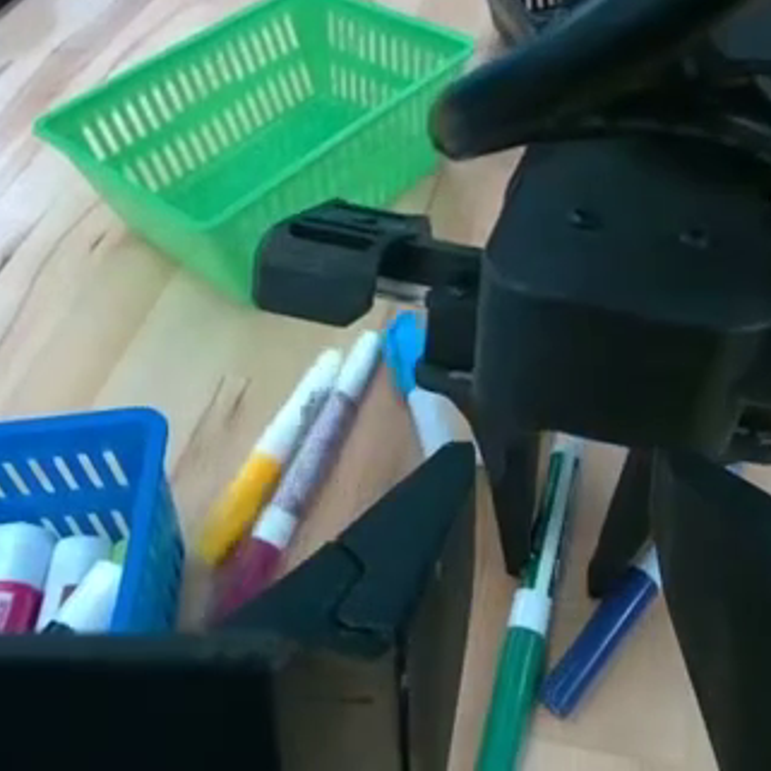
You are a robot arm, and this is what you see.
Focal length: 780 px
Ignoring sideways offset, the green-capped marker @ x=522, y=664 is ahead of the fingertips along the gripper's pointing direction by 0.076 meters.
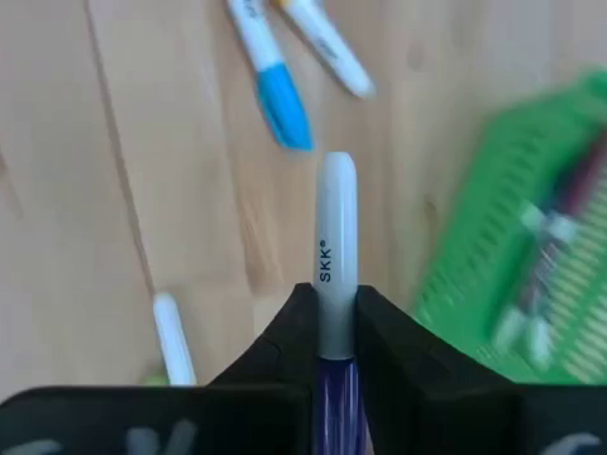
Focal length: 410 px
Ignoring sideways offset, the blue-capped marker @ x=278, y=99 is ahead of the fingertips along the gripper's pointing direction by 0.085 meters.
